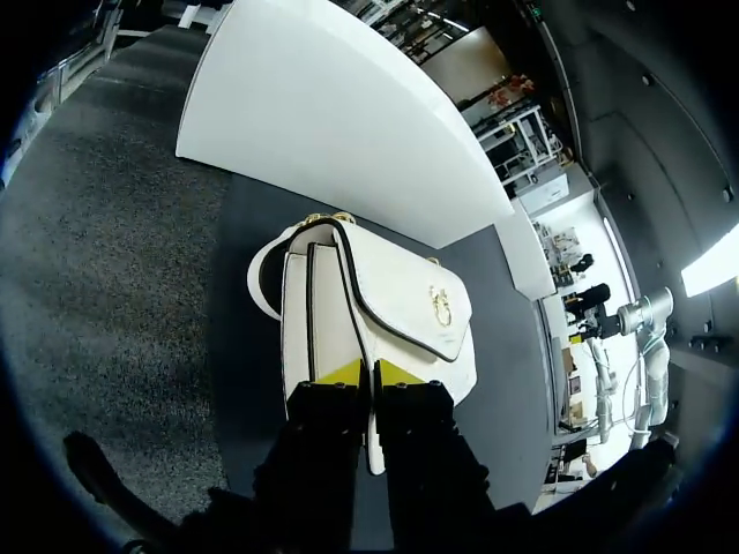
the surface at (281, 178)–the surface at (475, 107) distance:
3463mm
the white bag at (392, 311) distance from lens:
123mm
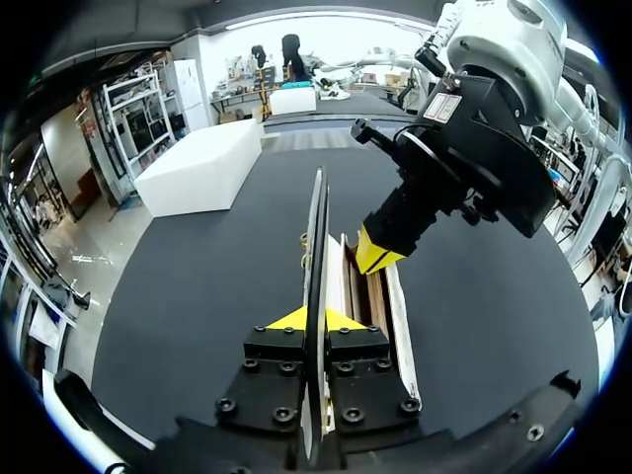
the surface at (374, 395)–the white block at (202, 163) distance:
517mm
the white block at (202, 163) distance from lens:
421mm
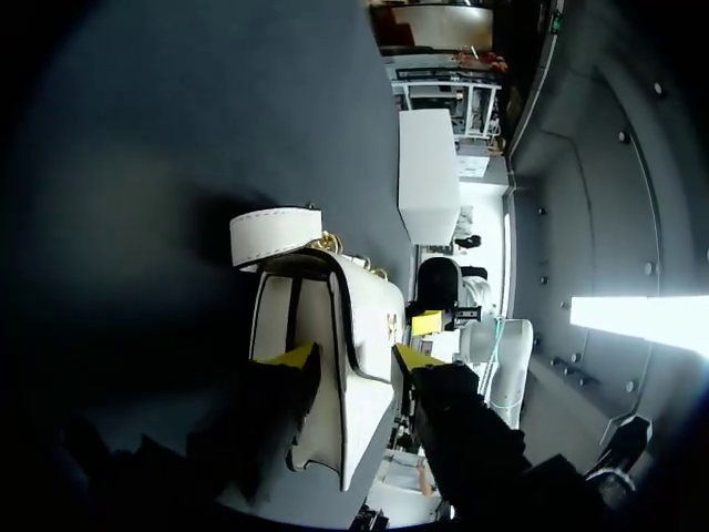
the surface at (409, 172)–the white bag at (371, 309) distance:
495mm
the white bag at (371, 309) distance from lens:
136mm
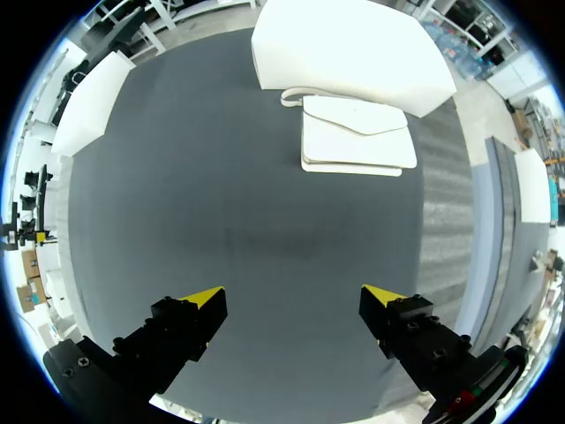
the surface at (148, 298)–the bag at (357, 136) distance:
551mm
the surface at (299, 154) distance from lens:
322mm
